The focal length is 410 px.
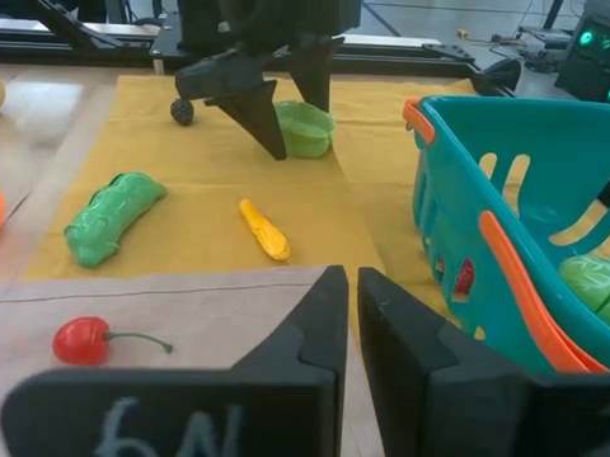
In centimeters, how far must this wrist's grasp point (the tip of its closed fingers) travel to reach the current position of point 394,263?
17.8

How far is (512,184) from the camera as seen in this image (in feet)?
1.119

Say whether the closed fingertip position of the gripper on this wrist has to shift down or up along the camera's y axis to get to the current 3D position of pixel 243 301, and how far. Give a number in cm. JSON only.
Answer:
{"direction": "down", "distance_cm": 2.5}

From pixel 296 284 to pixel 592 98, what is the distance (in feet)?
10.882

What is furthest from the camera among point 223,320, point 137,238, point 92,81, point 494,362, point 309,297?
point 92,81

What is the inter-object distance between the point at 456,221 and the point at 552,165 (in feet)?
0.488

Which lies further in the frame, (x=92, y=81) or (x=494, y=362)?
(x=92, y=81)

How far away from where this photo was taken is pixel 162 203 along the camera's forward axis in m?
0.310

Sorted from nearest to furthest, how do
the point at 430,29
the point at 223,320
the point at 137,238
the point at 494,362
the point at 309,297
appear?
the point at 494,362
the point at 309,297
the point at 223,320
the point at 137,238
the point at 430,29

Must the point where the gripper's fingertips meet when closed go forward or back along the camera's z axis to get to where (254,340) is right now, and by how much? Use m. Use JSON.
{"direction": "forward", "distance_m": 0.118}

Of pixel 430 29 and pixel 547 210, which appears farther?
pixel 430 29

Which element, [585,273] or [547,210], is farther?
[547,210]

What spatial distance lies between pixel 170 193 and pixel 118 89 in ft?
0.694

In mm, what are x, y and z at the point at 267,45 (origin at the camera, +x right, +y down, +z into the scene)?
(-30, -146, 328)

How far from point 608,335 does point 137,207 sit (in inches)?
10.61

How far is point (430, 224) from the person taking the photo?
0.888 ft

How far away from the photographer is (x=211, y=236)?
0.288 meters

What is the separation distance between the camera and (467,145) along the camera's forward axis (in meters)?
0.300

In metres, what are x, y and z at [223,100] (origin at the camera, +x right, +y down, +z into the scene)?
(-0.063, -0.099, 0.320)

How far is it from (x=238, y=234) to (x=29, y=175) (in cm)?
18.1

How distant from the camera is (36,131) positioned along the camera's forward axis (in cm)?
38.1

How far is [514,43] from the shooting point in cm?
355.3

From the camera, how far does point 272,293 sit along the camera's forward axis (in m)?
0.252

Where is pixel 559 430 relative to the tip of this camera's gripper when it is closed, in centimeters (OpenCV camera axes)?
(1.0, 0.0, -7.4)

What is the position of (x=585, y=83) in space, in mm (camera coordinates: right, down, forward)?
(1955, -1015, 2826)

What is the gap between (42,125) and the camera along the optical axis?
1.279 feet

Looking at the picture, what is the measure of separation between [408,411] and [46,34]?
62.9 centimetres
